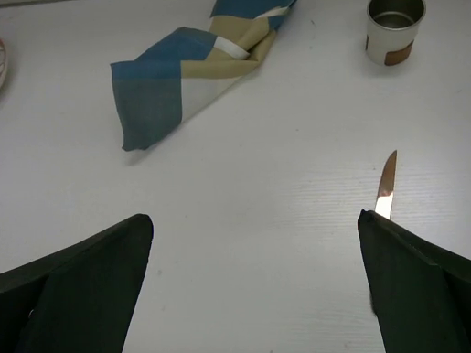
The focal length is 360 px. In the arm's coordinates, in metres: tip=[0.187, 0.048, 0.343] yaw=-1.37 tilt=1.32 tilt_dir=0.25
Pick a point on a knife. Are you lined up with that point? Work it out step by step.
Knife: pixel (387, 187)
Spot straight below the gripper: (309, 301)
Error right in the image ≈ 0.111 m
Error up in the image ≈ 0.140 m
Image right, in the arm's axes = (cos(yaw), sin(yaw)) = (cos(-1.37), sin(-1.37)) = (0.199, -0.980)
Image up, in the arm's axes = (-sin(yaw), cos(yaw)) = (0.980, 0.199)
Move = error right × image right + error up × image up = 0.111 × (0.199, -0.980) + 0.140 × (0.980, 0.199) = (0.159, -0.081) m
Target = tip + move = (0.187, 0.048) + (0.159, -0.081) = (0.346, -0.033) m
Length of the move = √(0.159² + (-0.081)²) = 0.178 m
Lined up (within 0.02 m)? 0.178 ≥ 0.02, so no
